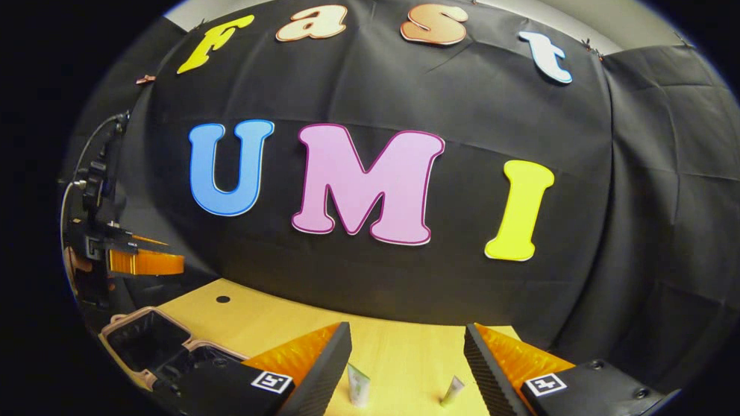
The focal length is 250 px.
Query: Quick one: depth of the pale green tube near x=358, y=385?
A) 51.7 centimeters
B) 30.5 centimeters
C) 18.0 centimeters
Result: B) 30.5 centimeters
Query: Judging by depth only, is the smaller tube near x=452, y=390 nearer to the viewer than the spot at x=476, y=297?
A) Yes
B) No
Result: A) Yes
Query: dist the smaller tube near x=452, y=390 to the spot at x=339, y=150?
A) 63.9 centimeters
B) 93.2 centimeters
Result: A) 63.9 centimeters
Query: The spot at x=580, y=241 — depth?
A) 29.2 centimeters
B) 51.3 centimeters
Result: B) 51.3 centimeters
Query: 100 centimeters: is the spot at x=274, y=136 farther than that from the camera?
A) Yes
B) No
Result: B) No
